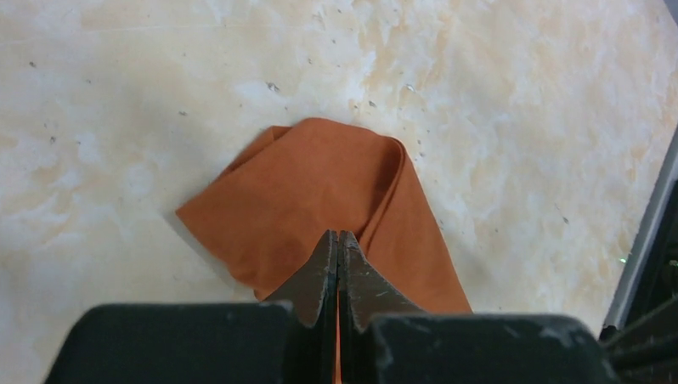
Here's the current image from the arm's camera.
Q: What distance separates pixel <339, 162> from the camera?
A: It's 0.187 metres away.
Q: is pixel <339, 71> more distant from the lens than pixel <151, 301>
True or false?
A: True
Q: What distance is pixel <185, 220> from the camera at?
A: It's roughly 0.155 metres from the lens.
Q: Distance of pixel <622, 341> from the lens?
A: I'd estimate 0.145 metres.
Q: Tell me whether pixel <650, 92> is closer to the camera than pixel <354, 289>. True or false?
A: False
Q: If you stretched a string from pixel <650, 92> straight to pixel <339, 71>, how long would it be?
A: I get 0.334 metres.
